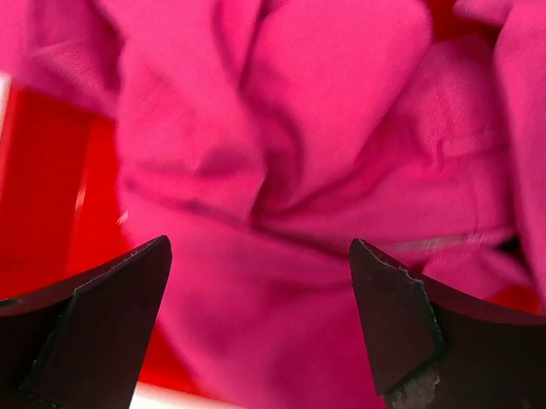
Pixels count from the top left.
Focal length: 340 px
Question: In the approach direction, what's the distance between the fingertips and the creased trousers at pixel (290, 170)? (Unit: centimeters) Digits only.
Answer: 7.2

Question: Estimate the left/right move needed to align the gripper with the creased trousers at pixel (290, 170). (Unit: centimeters) Digits only. Positive means right.
Answer: 1.7

